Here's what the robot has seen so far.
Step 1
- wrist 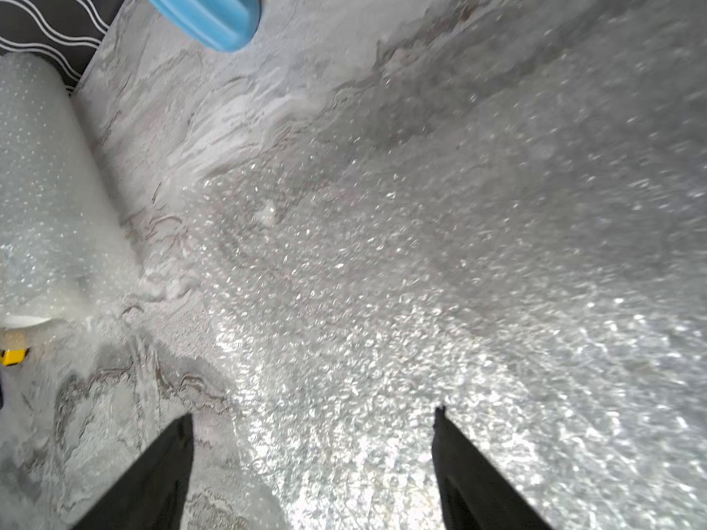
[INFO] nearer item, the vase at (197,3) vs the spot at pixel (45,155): the vase at (197,3)
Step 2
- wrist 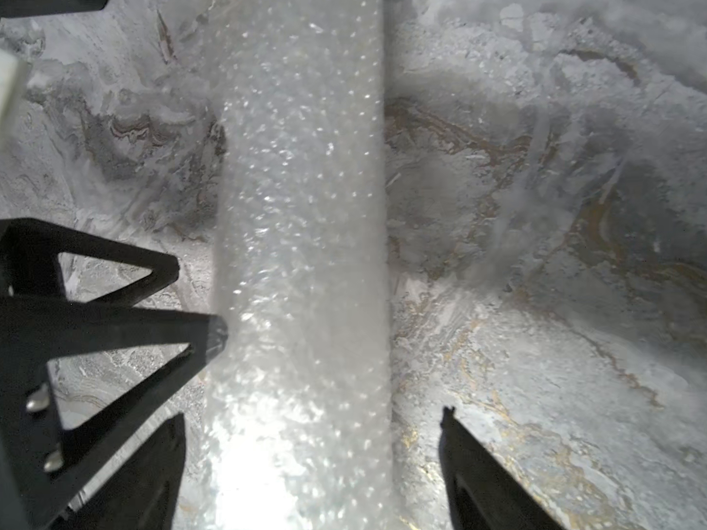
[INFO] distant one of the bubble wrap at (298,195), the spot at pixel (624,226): the spot at pixel (624,226)
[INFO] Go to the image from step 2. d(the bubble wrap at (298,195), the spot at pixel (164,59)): 23.5 centimeters
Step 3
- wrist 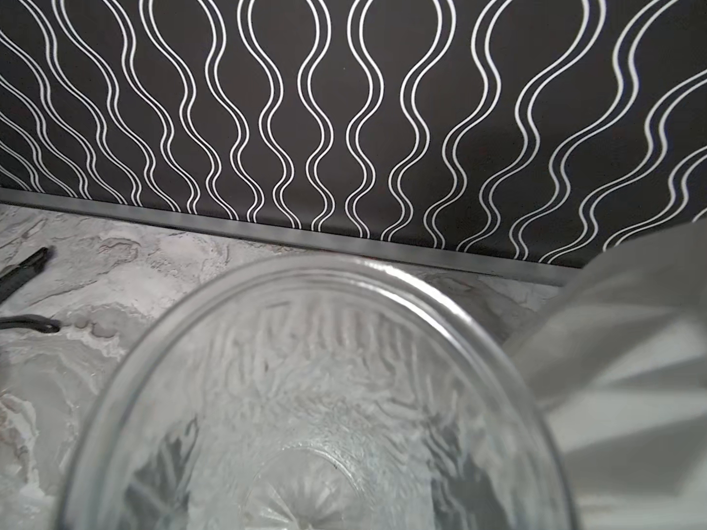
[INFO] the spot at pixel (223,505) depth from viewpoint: 13.8 centimeters
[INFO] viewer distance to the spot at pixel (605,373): 9.1 centimeters
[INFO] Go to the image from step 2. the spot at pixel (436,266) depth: 20.3 centimeters
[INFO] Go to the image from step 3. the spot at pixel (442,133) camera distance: 27.8 centimeters
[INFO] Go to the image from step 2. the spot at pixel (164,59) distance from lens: 27.4 centimeters
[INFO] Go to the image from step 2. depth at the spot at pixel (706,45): 17.4 centimeters
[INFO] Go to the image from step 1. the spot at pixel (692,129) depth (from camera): 15.4 centimeters
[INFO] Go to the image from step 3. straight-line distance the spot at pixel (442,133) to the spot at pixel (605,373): 22.6 centimeters
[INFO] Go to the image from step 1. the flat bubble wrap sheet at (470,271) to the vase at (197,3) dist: 24.1 centimeters
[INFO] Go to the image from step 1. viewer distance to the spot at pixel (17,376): 44.6 centimeters
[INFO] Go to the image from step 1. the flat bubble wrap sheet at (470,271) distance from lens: 18.9 centimeters
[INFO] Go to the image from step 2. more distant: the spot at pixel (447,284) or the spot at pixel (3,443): the spot at pixel (447,284)
